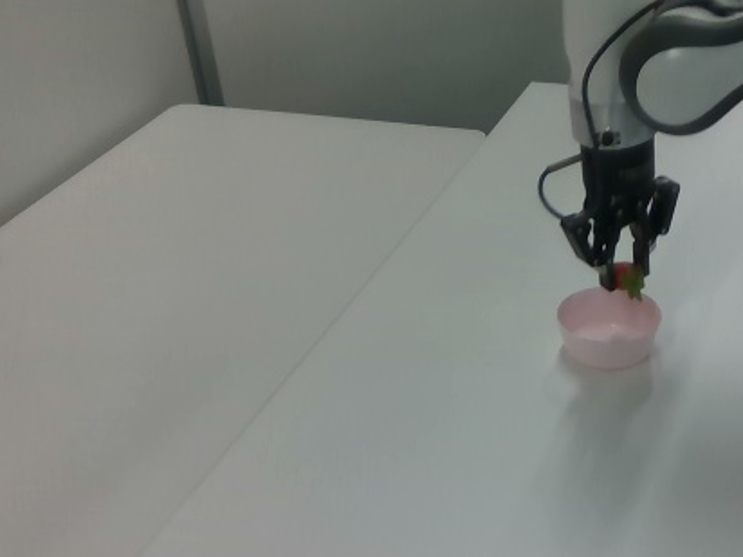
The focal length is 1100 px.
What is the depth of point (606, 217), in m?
1.134
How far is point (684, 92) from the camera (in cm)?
90.7
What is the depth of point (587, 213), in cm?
112.7
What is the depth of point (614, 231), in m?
1.141
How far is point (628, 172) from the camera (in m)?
1.085
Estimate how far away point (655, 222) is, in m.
1.187
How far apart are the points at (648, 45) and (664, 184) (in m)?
0.267
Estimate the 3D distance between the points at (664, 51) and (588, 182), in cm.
22.7
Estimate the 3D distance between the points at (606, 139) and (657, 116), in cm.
12.0
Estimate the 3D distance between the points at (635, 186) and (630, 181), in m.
0.009
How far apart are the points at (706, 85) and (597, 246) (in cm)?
29.4
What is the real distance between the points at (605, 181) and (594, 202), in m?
0.031
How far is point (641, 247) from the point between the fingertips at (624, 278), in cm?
4.0
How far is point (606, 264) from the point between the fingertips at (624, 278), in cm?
5.0
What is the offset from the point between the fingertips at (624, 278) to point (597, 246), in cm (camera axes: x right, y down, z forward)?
-3.4, -3.1, -3.5
